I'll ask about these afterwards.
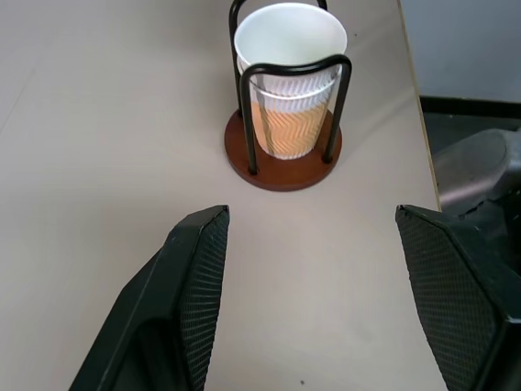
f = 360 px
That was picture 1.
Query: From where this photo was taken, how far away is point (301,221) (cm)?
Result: Approximately 28.8 centimeters
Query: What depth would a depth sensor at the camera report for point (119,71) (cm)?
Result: Approximately 36.8 centimeters
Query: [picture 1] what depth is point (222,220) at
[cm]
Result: Approximately 9.6 centimeters
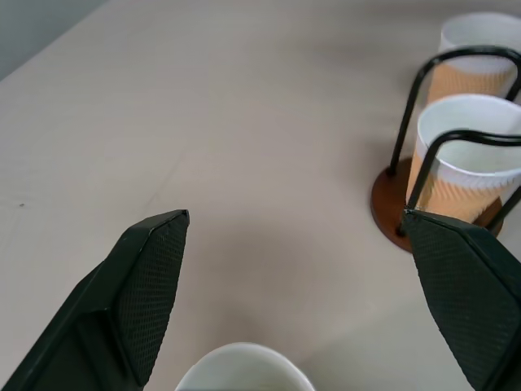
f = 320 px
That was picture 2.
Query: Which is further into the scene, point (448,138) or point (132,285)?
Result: Point (448,138)
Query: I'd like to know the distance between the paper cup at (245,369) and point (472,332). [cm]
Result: Approximately 13.0 centimeters
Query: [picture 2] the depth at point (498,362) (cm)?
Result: Approximately 6.3 centimeters
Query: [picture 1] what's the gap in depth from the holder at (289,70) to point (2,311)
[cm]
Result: Approximately 5.7 centimeters
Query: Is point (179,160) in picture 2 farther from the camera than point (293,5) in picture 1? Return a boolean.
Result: True
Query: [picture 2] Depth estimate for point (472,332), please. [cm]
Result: Approximately 6.9 centimeters
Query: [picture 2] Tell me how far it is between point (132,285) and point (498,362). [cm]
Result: Approximately 7.4 centimeters
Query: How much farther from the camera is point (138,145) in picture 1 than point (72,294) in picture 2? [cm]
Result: 26.3 centimeters
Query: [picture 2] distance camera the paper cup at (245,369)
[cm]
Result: Approximately 17.0 centimeters
